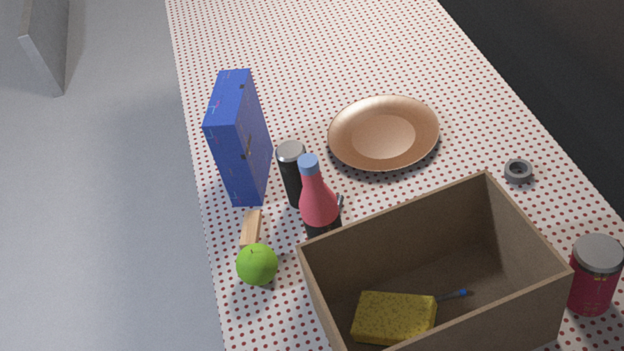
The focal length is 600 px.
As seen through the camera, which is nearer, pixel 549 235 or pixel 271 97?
pixel 549 235

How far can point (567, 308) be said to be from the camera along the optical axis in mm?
887

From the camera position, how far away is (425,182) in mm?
1102

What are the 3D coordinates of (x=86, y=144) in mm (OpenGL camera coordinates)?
(-900, 123, -2396)

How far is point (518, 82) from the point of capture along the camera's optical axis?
1457 mm

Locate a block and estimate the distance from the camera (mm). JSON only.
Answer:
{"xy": [251, 228], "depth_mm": 1072}

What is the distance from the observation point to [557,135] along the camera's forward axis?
1345 millimetres

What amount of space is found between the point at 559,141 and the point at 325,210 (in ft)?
2.307

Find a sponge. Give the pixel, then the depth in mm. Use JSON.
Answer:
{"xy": [392, 317], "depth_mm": 873}

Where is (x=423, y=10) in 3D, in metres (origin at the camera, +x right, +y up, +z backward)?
(0.275, 0.406, -1.483)

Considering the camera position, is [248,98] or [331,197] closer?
[331,197]

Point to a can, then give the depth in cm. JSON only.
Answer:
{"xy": [594, 274], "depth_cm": 79.4}

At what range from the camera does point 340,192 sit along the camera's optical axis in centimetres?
111.8

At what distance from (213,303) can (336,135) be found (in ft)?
2.659

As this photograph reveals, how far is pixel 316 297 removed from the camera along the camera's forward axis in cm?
79.9

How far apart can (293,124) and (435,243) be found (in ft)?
1.495

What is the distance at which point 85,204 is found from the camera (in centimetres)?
216.0

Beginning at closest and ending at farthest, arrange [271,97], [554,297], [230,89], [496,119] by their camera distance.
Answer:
[554,297] → [230,89] → [496,119] → [271,97]

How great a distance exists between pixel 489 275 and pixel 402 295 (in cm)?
15.5

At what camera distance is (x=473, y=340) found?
2.507 ft

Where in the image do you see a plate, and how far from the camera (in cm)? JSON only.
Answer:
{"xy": [383, 132], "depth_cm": 120.4}
